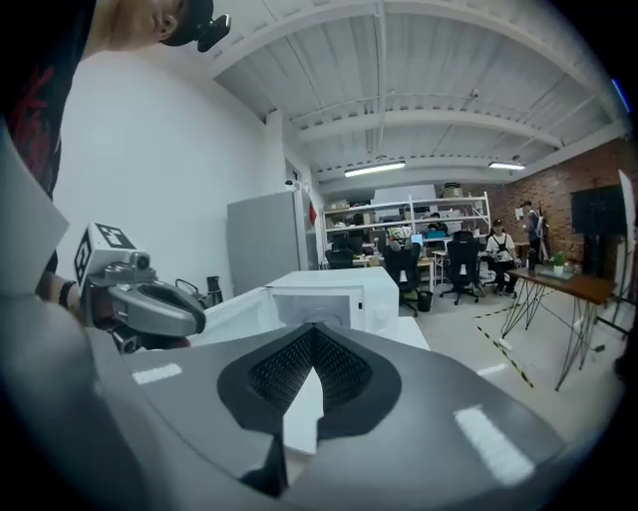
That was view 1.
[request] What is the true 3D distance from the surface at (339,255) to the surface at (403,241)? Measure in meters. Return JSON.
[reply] {"result_m": 0.99}
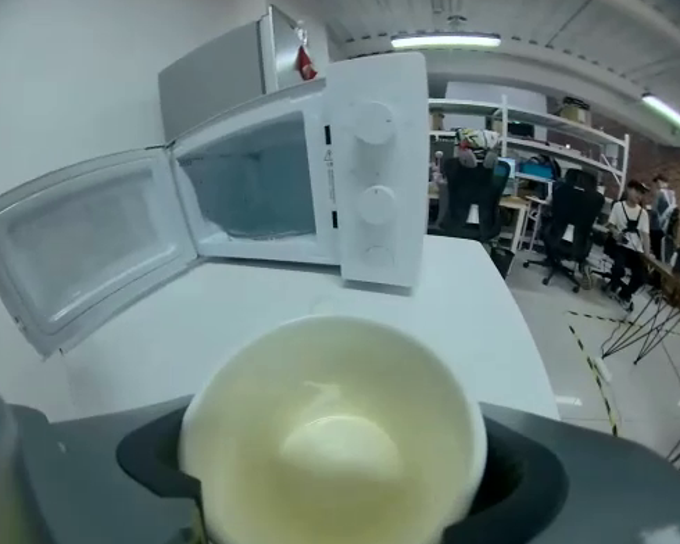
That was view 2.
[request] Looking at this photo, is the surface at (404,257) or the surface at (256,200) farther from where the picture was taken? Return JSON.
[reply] {"result": "surface at (256,200)"}
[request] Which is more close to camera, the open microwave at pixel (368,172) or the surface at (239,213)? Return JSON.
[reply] {"result": "open microwave at pixel (368,172)"}
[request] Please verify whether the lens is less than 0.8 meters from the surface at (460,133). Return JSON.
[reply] {"result": false}
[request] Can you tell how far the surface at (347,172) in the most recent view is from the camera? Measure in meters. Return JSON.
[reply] {"result_m": 0.21}
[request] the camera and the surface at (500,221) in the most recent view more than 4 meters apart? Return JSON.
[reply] {"result": false}
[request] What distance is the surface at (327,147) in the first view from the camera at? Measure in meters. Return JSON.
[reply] {"result_m": 2.50}
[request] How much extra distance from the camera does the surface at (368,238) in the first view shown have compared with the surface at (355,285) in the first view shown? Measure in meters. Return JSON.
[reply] {"result_m": 3.06}
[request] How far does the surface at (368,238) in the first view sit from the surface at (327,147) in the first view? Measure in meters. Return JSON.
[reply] {"result_m": 2.18}
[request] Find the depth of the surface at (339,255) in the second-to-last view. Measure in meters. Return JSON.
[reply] {"result_m": 2.38}
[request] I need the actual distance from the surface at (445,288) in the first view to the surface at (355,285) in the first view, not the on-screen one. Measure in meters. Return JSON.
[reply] {"result_m": 3.05}
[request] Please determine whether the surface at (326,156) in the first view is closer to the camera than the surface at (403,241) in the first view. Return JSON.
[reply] {"result": false}
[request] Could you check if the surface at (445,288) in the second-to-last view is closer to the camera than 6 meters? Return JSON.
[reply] {"result": true}
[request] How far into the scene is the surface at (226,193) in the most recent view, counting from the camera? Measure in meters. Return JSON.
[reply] {"result_m": 0.44}
